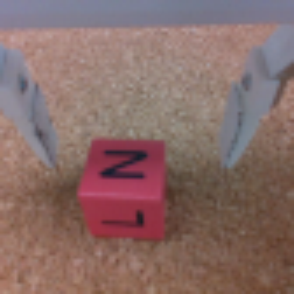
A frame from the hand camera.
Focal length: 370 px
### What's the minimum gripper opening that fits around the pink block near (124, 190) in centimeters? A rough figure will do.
around 3 centimeters

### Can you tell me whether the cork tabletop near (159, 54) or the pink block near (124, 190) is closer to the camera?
the pink block

